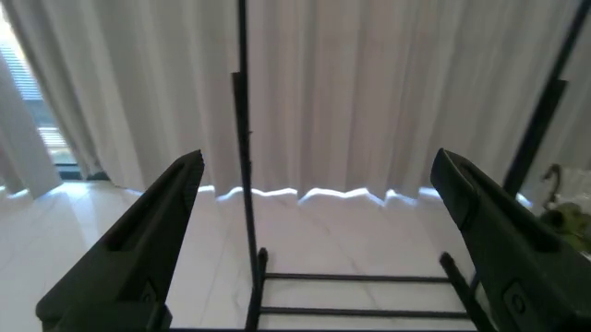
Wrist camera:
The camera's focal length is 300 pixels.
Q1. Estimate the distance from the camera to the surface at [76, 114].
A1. about 5 feet

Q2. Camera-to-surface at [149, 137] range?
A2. about 5 feet

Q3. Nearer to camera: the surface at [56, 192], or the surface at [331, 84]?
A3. the surface at [331, 84]

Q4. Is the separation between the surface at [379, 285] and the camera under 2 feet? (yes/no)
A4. no

